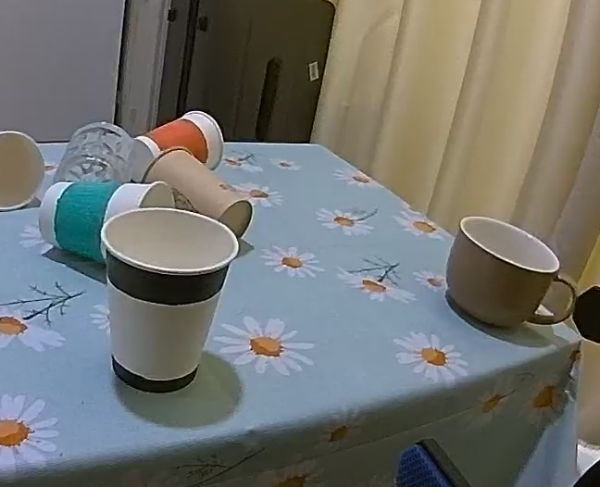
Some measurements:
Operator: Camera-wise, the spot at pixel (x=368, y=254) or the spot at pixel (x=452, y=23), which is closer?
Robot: spot at pixel (x=368, y=254)
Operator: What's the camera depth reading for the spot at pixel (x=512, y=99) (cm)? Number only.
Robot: 110
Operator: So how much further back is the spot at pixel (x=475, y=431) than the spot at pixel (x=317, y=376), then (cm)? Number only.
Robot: 8
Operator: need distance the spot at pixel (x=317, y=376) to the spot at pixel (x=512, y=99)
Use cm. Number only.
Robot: 93
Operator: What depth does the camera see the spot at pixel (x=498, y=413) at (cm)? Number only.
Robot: 46
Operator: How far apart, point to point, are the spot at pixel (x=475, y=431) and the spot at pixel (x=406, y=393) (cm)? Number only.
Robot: 12
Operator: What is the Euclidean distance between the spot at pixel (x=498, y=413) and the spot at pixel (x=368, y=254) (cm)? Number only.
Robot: 20
